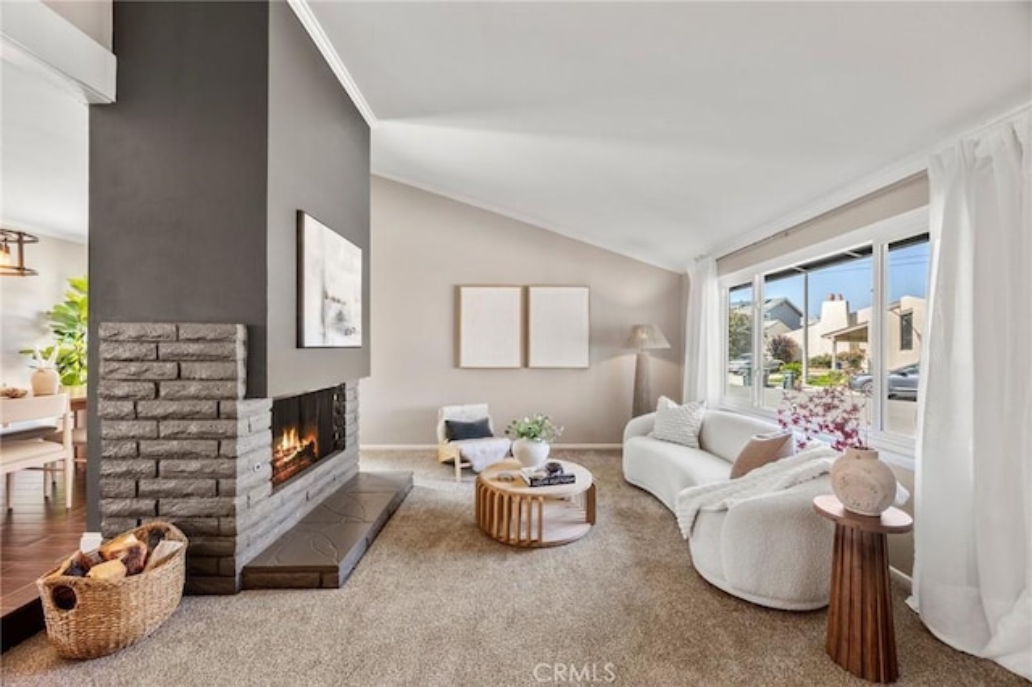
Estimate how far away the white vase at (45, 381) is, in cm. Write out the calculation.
Opposite edges: (29, 382), (60, 382)
Real size ≈ 22.5 cm
Size in pixels = 60 − 29 = 31 px
Focal length ≈ 460 px
Depth = focal length × real size ÷ size in pixels = 460 × 22.5 ÷ 31 = 333.9 cm
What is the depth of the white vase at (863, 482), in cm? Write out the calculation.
Opposite edges: (864, 447), (864, 516)
Real size ≈ 26.9 cm
Size in pixels = 516 − 447 = 69 px
Depth = focal length × real size ÷ size in pixels = 460 × 26.9 ÷ 69 = 179.3 cm
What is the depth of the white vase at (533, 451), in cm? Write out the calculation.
Opposite edges: (511, 451), (550, 451)
Real size ≈ 29.3 cm
Size in pixels = 550 − 511 = 39 px
Depth = focal length × real size ÷ size in pixels = 460 × 29.3 ÷ 39 = 345.6 cm
